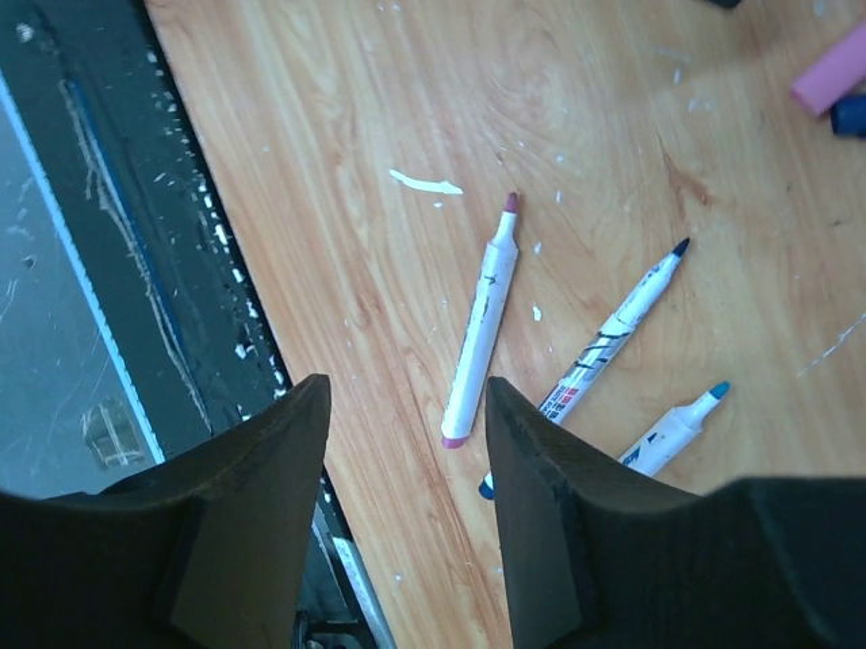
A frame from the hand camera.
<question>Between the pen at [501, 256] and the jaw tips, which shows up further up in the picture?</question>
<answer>the pen at [501, 256]</answer>
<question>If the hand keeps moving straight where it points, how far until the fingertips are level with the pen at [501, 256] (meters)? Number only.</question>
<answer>0.07</answer>
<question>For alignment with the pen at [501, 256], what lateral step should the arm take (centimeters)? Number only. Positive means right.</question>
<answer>+3</answer>
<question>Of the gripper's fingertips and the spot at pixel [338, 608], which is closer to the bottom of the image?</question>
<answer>the spot at pixel [338, 608]</answer>
